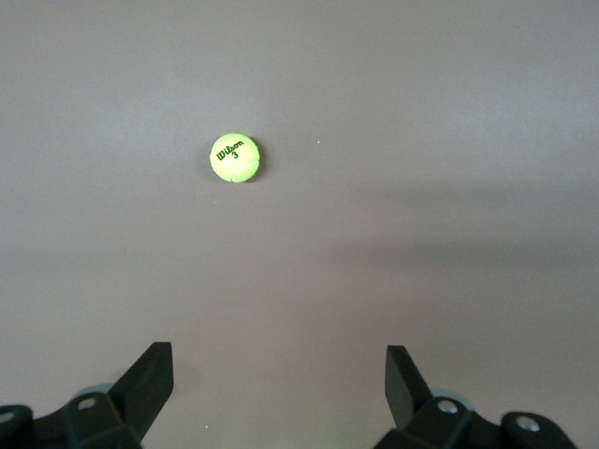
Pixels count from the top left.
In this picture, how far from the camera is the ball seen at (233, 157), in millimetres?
Estimated at 491 millimetres.
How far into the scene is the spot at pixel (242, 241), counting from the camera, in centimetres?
Somewhere near 57.7 centimetres.
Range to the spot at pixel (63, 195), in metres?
Its depth is about 0.567 metres.
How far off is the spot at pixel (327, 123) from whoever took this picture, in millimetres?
The camera is 540 millimetres from the spot at pixel (327, 123).
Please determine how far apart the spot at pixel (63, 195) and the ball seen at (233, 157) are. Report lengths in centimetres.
The distance is about 29.7 centimetres.
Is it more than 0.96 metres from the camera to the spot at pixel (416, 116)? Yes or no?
No
